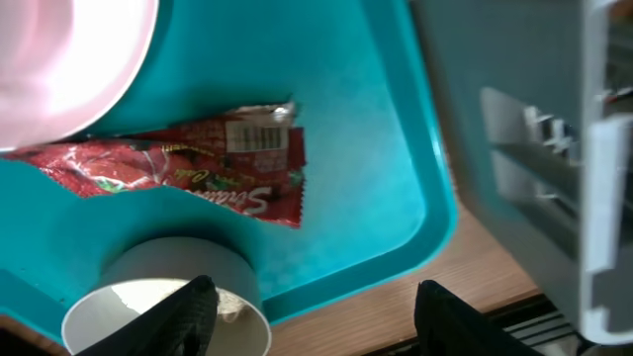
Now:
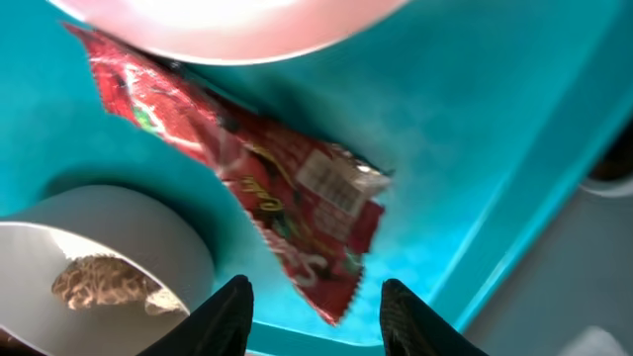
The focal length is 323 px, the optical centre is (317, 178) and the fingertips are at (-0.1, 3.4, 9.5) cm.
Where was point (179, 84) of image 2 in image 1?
[96, 144]
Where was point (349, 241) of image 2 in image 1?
[289, 166]
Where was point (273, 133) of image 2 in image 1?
[190, 132]
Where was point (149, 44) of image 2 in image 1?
[61, 133]
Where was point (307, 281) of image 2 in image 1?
[258, 209]
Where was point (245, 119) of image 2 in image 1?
[163, 137]
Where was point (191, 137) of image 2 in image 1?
[139, 174]
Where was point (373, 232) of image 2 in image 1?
[303, 148]
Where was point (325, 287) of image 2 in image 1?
[278, 205]
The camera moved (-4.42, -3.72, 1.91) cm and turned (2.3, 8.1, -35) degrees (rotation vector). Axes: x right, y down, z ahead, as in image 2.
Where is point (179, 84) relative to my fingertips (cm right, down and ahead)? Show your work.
Match in image 1: (96, 144)
Lens distortion: small
Corrected for the turn = (96, 144) rotated by (-2.3, -8.1, 35) degrees = (92, 7)
Shift in x = 92 - 179 = -87 px
Pixels from centre = 92 - 317 = -225 px
Depth = (focal length * move right - pixels from centre * move ahead) / shift = (323 * (-4.42) - (-225) * 1.91) / (-87) = (-1427.66 - (-429.75)) / (-87) = -997.91 / (-87) = 11.5 cm
Right of the camera = (x - centre x) * depth / focal length = (179 - 317) * 11.5 / 323 = -4.9 cm
Down from the camera = (y - centre y) * depth / focal length = (84 - 178) * 11.5 / 323 = -3.3 cm
From the fingertips = (right, down, depth) - fingertips = (-4.9, -3.3, 11.5) - (-0.1, 3.4, 9.5) = (-4.8, -6.7, 2.0) cm
Between the fingers? no
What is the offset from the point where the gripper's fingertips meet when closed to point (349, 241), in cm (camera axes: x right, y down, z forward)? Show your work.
Match in image 1: (289, 166)
Lens distortion: small
Corrected for the turn = (289, 166) rotated by (-2.3, -8.1, 35) degrees = (253, 150)
Shift in x = 253 - 349 = -96 px
Pixels from centre = 253 - 317 = -64 px
Depth = (focal length * move right - pixels from centre * move ahead) / shift = (323 * (-4.42) - (-64) * 1.91) / (-96) = (-1427.66 - (-122.24)) / (-96) = -1305.42 / (-96) = 13.6 cm
Right of the camera = (x - centre x) * depth / focal length = (349 - 317) * 13.6 / 323 = 1.3 cm
Down from the camera = (y - centre y) * depth / focal length = (241 - 178) * 13.6 / 323 = 2.7 cm
From the fingertips = (right, down, depth) - fingertips = (1.3, 2.7, 13.6) - (-0.1, 3.4, 9.5) = (1.4, -0.7, 4.1) cm
Between the fingers? no
